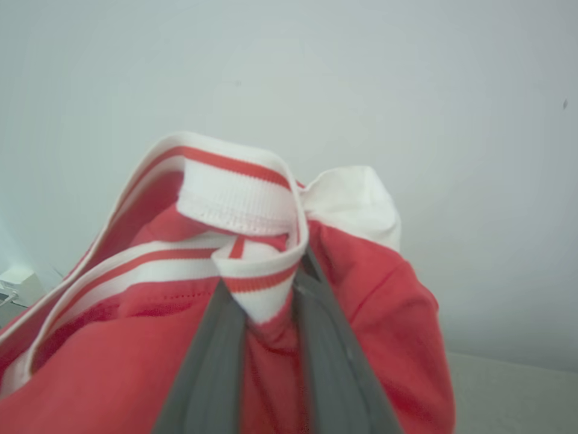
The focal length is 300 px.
(1) Pick the nearer of point x=568, y=286 and point x=506, y=106.
Solution: point x=506, y=106
(2) What's the camera's distance to point x=141, y=35?
Solution: about 36 centimeters
(3) Can you measure point x=403, y=119 to point x=568, y=286?
Solution: about 31 centimeters
(4) Along the viewing direction, how far away is point x=300, y=49?
Solution: about 33 centimeters
(5) What is the depth value of point x=403, y=119?
Solution: about 34 centimeters
(6) For this image, is point x=562, y=327 less than 30 centimeters away from the camera?
Solution: no
